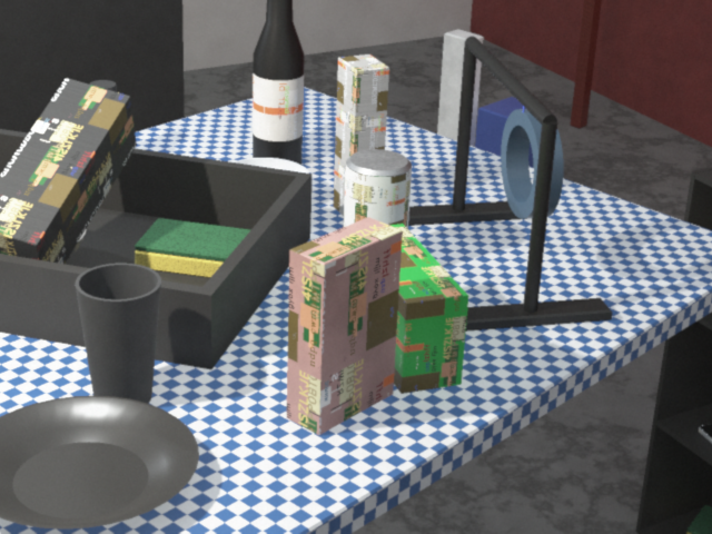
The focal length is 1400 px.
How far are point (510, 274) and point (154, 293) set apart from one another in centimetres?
44.9

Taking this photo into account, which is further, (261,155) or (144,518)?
(261,155)

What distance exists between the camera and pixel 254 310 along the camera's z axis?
135.6cm

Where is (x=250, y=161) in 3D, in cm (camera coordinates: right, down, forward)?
(-12.2, -12.2, 162.8)

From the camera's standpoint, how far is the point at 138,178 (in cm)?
153.0

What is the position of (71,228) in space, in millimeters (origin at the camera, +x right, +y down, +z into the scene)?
(-271, -37, 1341)

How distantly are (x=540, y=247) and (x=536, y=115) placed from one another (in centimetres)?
12.7

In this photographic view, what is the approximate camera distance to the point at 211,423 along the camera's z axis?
1.178 m

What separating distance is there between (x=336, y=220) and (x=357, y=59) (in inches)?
7.11

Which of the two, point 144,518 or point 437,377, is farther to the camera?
point 437,377

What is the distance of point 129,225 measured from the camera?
1522 millimetres

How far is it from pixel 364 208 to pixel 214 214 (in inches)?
8.23

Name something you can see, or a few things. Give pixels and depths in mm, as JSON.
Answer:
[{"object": "cup", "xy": [120, 328], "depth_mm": 1144}, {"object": "sponge", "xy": [187, 247], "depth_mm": 1417}]

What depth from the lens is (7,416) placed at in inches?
44.55

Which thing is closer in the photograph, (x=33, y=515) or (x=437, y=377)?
(x=33, y=515)

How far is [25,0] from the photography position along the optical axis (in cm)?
191.0

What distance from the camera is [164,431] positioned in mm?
1133

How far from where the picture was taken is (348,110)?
1514mm
